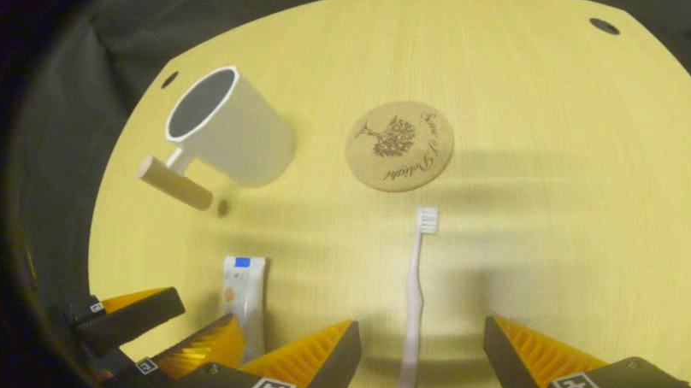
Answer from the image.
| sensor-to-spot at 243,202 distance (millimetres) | 252 |
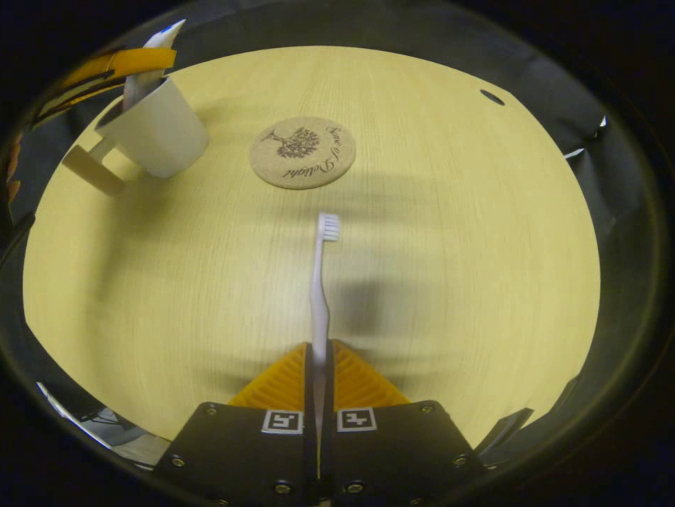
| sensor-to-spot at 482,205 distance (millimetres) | 175 |
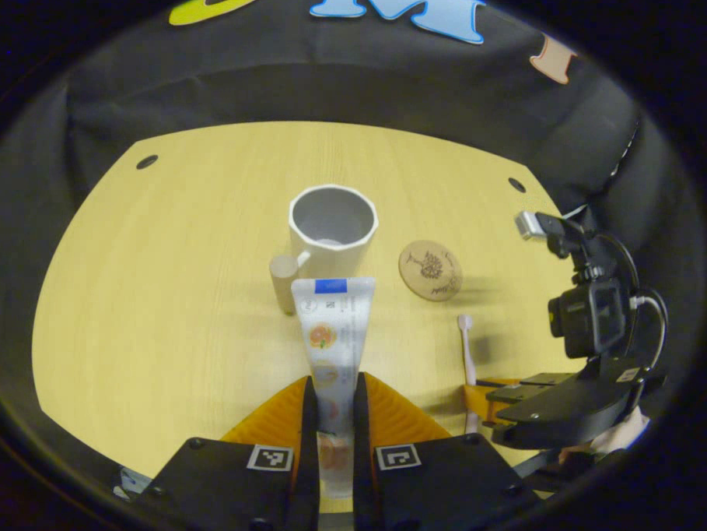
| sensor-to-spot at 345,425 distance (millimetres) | 105 |
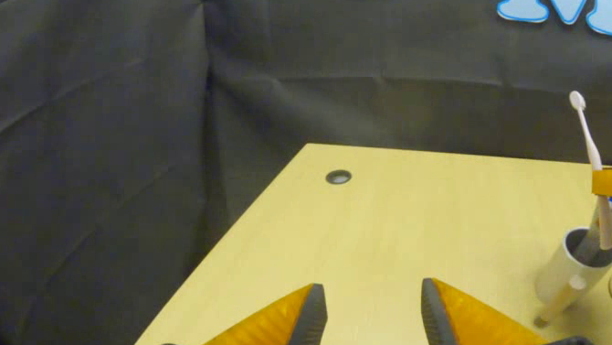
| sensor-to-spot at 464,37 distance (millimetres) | 530 |
